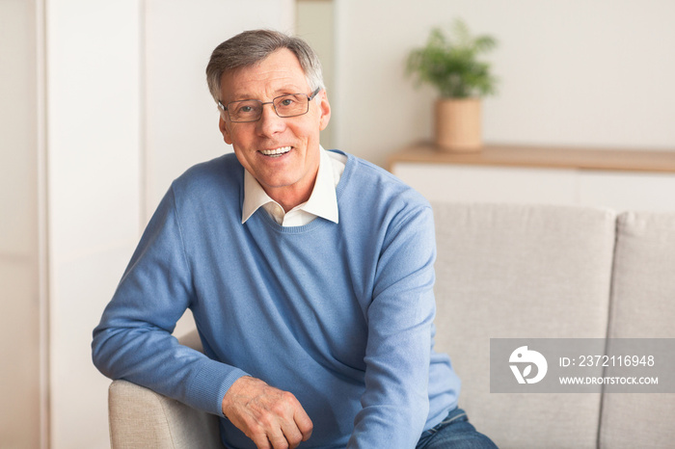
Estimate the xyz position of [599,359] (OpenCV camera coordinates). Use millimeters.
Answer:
(617, 319, 1655)

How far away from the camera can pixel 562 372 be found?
166 centimetres

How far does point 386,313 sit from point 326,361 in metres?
0.20

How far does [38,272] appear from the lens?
215cm

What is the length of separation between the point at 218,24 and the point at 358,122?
1.16 meters

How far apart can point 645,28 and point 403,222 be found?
110 inches

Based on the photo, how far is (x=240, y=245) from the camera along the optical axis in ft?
4.64

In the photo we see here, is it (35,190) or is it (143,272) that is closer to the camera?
(143,272)

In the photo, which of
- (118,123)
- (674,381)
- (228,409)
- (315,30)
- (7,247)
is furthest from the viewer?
(315,30)

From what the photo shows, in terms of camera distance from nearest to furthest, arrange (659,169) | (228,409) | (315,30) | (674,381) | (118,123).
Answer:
(228,409)
(674,381)
(118,123)
(659,169)
(315,30)

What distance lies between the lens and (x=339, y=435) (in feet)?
4.67

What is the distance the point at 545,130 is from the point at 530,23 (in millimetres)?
560

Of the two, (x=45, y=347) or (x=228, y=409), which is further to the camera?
(x=45, y=347)

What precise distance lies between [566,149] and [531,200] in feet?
2.10

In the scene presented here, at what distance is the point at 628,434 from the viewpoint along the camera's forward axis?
5.32 feet

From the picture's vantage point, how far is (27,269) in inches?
83.6

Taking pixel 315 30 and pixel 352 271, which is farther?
pixel 315 30

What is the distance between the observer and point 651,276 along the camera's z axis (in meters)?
1.63

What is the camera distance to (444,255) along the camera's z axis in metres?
1.74

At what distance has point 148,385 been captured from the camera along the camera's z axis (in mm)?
1340

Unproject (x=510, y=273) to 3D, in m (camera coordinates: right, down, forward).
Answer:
(0.42, 0.12, 1.70)

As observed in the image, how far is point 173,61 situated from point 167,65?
0.03m

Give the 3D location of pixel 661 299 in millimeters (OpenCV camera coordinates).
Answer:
(747, 172, 1616)
